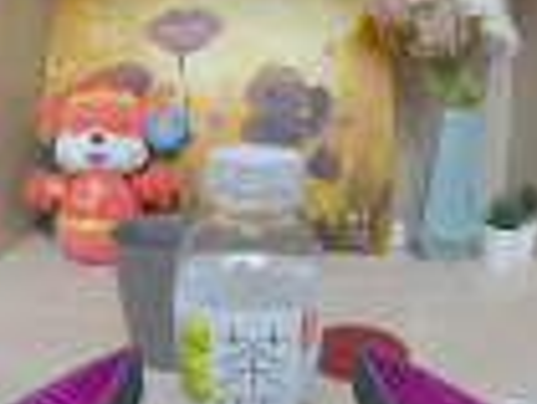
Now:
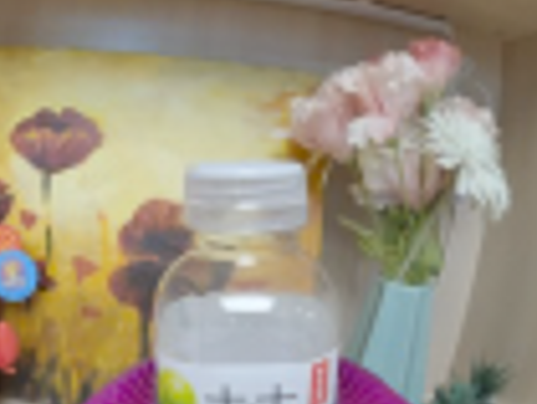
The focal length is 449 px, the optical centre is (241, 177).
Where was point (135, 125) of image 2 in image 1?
[246, 15]
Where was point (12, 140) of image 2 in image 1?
[147, 34]
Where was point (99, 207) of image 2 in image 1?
[226, 74]
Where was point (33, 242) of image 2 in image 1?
[175, 105]
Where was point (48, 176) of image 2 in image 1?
[182, 56]
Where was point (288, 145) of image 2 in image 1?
[362, 21]
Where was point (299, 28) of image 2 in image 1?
out of view
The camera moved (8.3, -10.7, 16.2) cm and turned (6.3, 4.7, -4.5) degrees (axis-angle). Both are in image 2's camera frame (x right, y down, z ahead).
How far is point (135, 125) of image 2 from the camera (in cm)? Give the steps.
In image 1: (246, 15)
Lens distortion: too large to triangulate
Estimated depth ≈ 45.9 cm
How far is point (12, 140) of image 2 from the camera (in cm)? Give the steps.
In image 1: (147, 34)
Lens distortion: too large to triangulate
Estimated depth ≈ 45.0 cm
